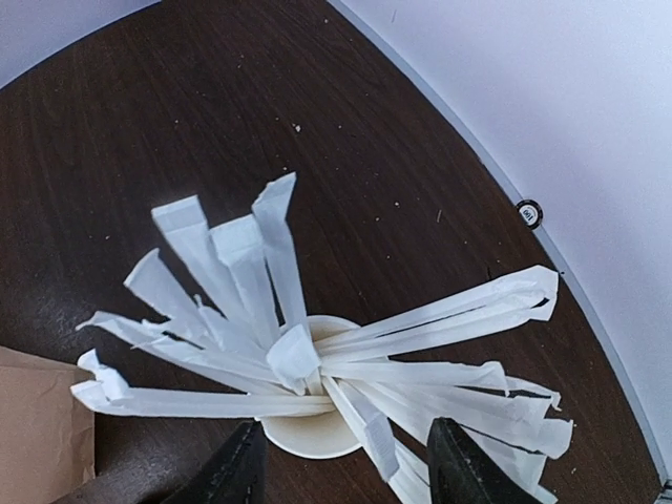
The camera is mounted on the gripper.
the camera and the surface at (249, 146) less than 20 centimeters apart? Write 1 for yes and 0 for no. 0
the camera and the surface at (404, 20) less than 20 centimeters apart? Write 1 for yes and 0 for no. 0
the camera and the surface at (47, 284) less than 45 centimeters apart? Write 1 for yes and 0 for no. 1
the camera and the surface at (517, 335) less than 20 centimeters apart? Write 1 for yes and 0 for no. 0
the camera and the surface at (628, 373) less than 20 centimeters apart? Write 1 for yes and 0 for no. 0
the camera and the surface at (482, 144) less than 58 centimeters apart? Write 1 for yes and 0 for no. 1
